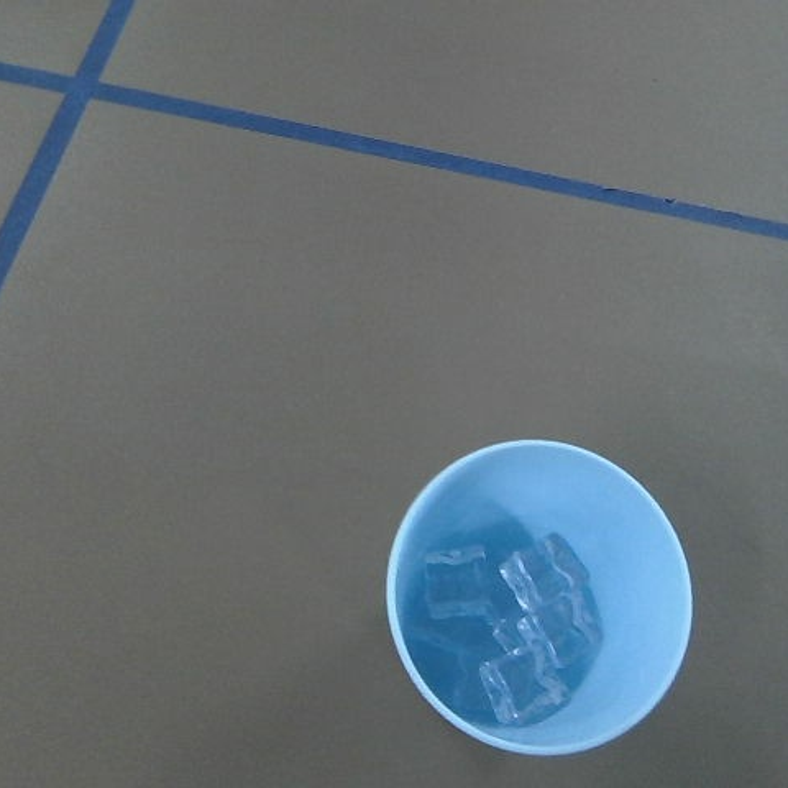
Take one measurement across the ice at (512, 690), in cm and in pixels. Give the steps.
True size ≈ 2.1 cm
Opposite edges: (490, 700), (553, 673)
Size in the image = √((553 - 490)² + (700 - 673)²) = 69 px
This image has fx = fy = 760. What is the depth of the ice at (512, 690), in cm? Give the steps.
Depth = focal length · true size / size in the image = 760 · 2.1 / 69 = 23.1 cm
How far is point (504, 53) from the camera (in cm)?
38.1
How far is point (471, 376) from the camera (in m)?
0.30
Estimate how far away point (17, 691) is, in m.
0.23
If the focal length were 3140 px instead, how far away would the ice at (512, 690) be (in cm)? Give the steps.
Depth = focal length · true size / size in the image = 3140 · 2.1 / 69 = 95.6 cm
